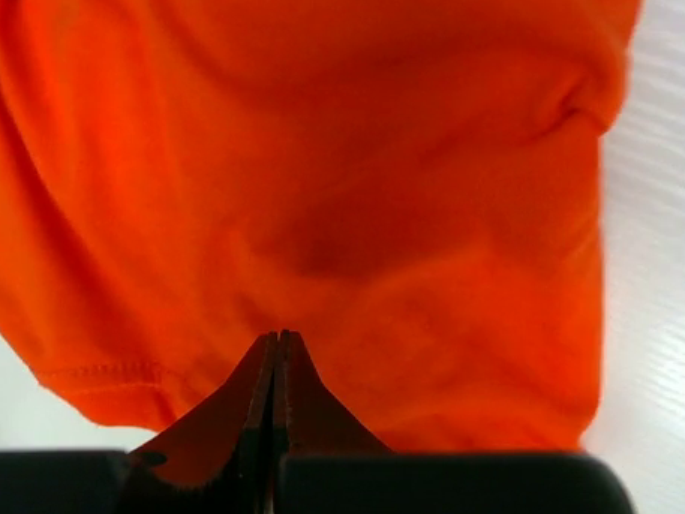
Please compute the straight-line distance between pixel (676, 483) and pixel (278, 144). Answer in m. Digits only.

0.169

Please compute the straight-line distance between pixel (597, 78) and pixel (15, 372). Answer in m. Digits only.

0.298

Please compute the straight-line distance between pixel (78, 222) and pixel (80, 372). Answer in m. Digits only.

0.056

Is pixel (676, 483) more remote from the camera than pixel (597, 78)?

yes

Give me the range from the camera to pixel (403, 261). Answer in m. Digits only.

0.174

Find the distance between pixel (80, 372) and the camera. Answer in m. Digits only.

0.209

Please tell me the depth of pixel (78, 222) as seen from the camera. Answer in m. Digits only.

0.195

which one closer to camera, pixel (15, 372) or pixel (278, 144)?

pixel (278, 144)

